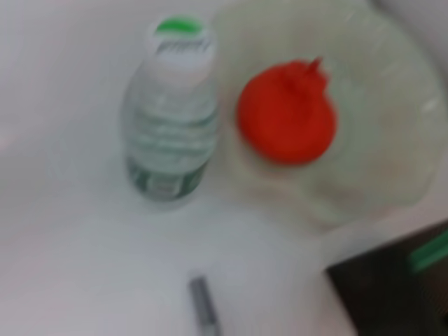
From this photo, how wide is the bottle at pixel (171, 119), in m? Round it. 0.06 m or so.
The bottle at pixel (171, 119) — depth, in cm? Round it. Approximately 22 cm.
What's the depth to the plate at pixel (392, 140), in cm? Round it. It's 38 cm away.
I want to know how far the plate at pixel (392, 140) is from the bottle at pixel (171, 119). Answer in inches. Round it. I get 9 in.
